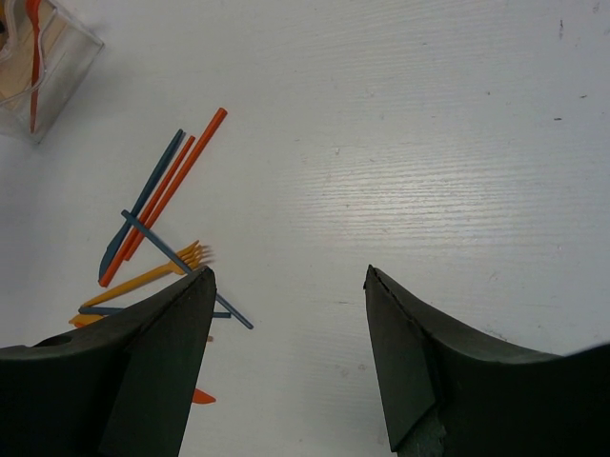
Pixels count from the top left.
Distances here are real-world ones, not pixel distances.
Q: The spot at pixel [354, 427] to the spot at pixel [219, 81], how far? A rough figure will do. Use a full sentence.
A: From the spot at pixel [354, 427] to the spot at pixel [219, 81] it is 14in.
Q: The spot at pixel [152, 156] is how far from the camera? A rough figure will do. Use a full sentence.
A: Looking through the camera, the spot at pixel [152, 156] is about 16in away.
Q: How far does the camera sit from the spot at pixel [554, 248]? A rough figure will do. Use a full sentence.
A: The depth of the spot at pixel [554, 248] is 10in.
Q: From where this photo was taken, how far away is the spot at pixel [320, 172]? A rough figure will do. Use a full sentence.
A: Judging by eye, the spot at pixel [320, 172] is 13in from the camera.
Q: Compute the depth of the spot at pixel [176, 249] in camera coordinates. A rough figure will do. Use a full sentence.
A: Measured from the camera, the spot at pixel [176, 249] is 15in away.
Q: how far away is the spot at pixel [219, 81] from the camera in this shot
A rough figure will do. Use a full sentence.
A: The distance from the camera to the spot at pixel [219, 81] comes out to 15in.
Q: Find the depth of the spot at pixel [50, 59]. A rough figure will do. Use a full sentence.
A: The spot at pixel [50, 59] appears at a camera distance of 18in.
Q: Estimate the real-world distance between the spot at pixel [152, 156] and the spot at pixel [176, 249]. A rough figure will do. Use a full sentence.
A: The distance from the spot at pixel [152, 156] to the spot at pixel [176, 249] is 4in.
